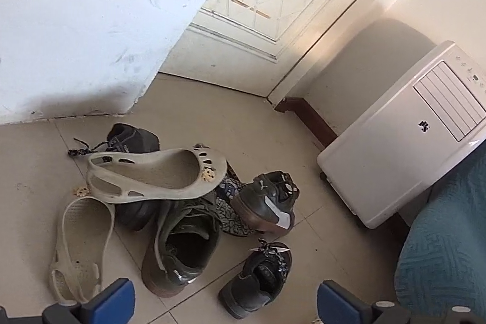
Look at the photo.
1. Is the dark shoe at (260, 280) more than 13cm in width?
No
2. Which is the closer of the two, the dark shoe at (260, 280) or the white air cooler at (442, 107)?
The dark shoe
